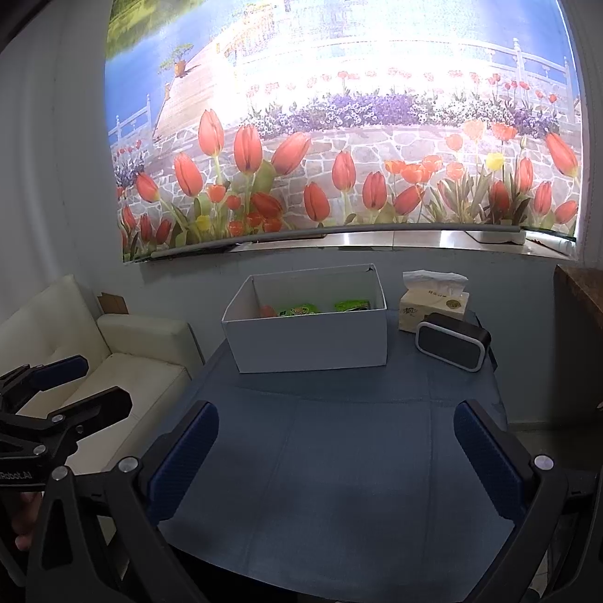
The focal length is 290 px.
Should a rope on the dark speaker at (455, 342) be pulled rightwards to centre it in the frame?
No.

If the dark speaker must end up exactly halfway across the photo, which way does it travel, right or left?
Left.

